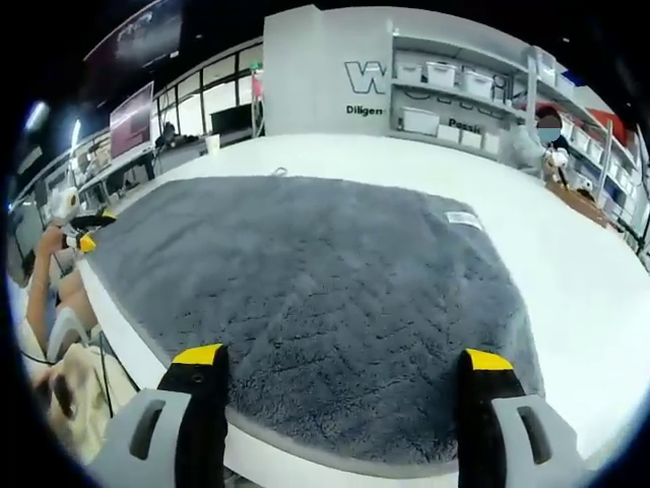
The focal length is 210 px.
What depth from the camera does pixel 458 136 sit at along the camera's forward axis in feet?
5.850

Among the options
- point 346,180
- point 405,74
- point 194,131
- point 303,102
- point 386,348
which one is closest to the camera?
point 386,348

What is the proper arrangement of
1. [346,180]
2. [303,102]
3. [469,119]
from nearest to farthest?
[346,180]
[469,119]
[303,102]

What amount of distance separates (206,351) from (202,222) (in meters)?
0.207

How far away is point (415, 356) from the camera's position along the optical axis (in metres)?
0.110

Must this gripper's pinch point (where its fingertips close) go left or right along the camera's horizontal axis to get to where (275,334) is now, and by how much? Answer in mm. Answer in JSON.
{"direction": "left", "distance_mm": 49}

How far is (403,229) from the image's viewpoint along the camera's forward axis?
220 mm

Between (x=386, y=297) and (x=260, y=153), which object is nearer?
(x=386, y=297)

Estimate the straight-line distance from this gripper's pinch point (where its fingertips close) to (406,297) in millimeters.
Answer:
49

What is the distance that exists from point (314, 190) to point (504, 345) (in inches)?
11.51

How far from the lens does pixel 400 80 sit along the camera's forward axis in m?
1.500

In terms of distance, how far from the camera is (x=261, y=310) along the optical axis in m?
0.137

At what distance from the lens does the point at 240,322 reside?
12.8 cm

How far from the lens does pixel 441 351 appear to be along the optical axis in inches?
4.34

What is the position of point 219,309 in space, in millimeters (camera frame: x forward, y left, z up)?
(136, 84, -41)

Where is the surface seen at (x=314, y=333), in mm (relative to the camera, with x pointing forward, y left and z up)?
(124, 13, -49)

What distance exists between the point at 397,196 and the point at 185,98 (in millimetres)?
5637

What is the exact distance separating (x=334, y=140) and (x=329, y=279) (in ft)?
2.614

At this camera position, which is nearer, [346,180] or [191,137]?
[346,180]

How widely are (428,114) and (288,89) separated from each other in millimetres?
1768

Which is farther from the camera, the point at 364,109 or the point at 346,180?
the point at 364,109

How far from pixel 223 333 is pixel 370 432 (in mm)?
106

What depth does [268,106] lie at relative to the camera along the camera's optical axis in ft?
7.541

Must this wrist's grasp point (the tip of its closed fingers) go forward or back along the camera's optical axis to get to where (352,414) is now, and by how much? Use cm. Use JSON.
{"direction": "back", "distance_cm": 4.2}

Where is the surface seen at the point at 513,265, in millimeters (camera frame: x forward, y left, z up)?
(175, -192, -14)

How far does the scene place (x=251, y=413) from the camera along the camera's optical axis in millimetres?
83

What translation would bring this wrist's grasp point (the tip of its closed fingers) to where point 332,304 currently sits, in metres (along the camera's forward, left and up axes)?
(0.015, 0.014, 0.021)
